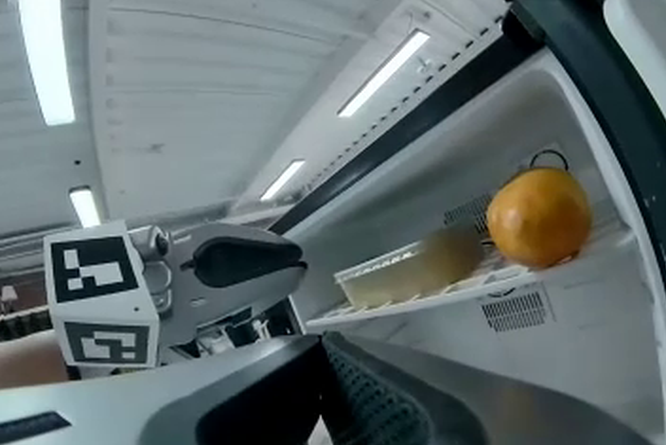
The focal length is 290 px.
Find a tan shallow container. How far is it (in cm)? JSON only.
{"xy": [445, 256], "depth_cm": 24.1}
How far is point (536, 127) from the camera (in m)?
0.297
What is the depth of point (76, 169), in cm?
231.5
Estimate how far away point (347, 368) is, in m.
0.085
